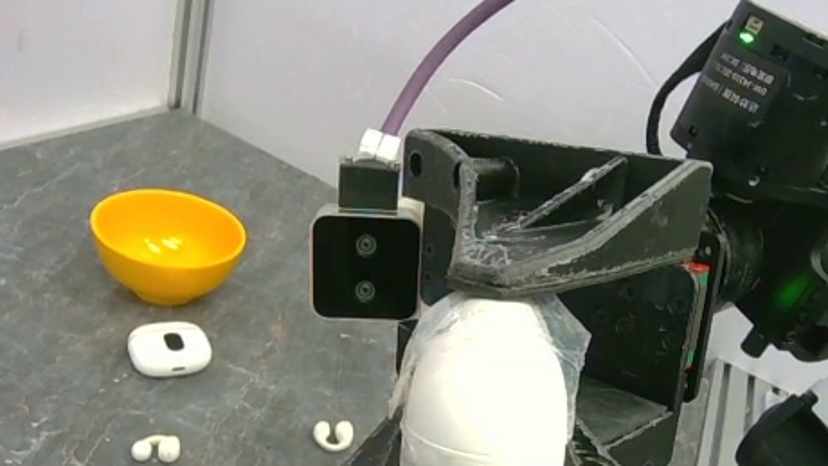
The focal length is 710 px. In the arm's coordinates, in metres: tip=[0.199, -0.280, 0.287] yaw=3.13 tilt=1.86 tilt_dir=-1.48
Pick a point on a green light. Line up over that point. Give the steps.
Green light: pixel (747, 35)
Where the gripper would land: (483, 421)
Gap right in the picture ≈ 0.066 m
Gap up in the picture ≈ 0.136 m
Picture right, in the arm's axes = (cos(yaw), sin(yaw)) = (cos(3.13), sin(3.13)) = (-1.000, 0.012)
Picture up, in the arm's axes = (-sin(yaw), cos(yaw)) = (-0.012, -1.000)
Move = gap right · picture right + gap up · picture up = 0.066 · (-1.000, 0.012) + 0.136 · (-0.012, -1.000) = (-0.068, -0.135) m
New position = tip + move = (0.199, -0.280) + (-0.068, -0.135) = (0.131, -0.415) m
Distance to move = √((-0.068)² + (-0.135)²) = 0.151 m
Lined up to begin with (within 0.02 m)? 0.151 ≥ 0.02, so no
